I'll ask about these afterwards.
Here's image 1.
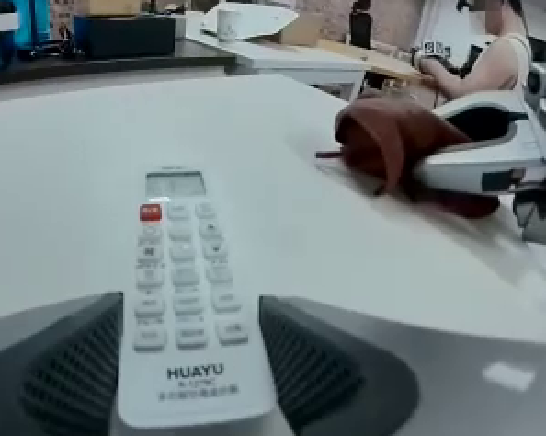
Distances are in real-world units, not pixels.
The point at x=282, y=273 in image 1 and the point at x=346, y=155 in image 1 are 16 cm apart.
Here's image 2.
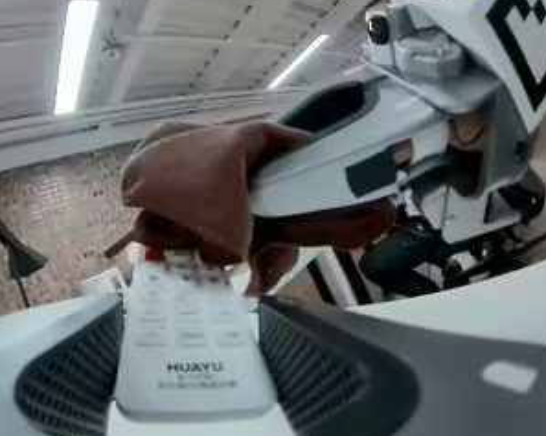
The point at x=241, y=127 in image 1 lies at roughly 28 cm from the camera.
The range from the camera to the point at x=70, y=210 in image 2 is 239 cm.
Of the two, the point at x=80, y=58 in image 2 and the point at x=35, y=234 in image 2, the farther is the point at x=35, y=234 in image 2.
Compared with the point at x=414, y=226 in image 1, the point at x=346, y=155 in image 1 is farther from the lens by 5 cm.
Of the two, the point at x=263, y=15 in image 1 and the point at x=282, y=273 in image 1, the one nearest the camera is the point at x=282, y=273 in image 1.
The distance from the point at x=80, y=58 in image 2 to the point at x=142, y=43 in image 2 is 74 cm.
